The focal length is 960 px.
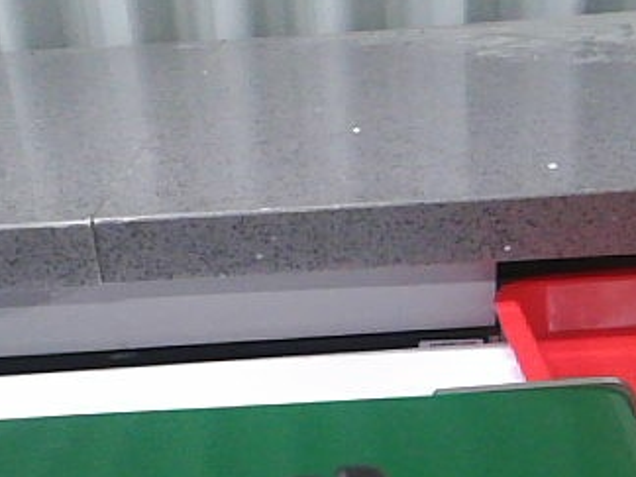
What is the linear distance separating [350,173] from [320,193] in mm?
39

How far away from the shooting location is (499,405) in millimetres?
369

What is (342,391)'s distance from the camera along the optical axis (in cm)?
52.7

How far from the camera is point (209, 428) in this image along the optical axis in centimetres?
36.8

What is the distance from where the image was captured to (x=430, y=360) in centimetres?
55.3

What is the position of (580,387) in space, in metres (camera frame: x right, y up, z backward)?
(0.103, -0.059, -0.378)

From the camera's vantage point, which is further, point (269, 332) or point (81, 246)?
point (269, 332)

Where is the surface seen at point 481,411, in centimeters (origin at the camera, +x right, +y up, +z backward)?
(6.3, -6.6, -36.7)

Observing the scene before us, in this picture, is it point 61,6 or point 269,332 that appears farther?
point 61,6

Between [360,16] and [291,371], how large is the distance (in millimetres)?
667

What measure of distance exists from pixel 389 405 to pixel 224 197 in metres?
0.216

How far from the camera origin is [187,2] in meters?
1.131

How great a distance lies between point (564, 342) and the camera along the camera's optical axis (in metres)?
0.556

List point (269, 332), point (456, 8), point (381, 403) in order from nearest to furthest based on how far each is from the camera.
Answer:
1. point (381, 403)
2. point (269, 332)
3. point (456, 8)

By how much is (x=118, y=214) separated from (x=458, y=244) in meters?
0.188

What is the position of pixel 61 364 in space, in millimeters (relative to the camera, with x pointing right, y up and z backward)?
(-154, -75, -579)

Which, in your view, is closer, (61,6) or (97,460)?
(97,460)

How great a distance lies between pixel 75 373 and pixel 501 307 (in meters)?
0.250

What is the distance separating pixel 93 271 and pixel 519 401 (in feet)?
0.873

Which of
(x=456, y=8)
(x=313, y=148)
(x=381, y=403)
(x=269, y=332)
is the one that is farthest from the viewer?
(x=456, y=8)

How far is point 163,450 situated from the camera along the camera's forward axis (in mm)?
356

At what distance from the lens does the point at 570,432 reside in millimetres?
350

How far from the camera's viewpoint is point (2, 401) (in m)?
0.542
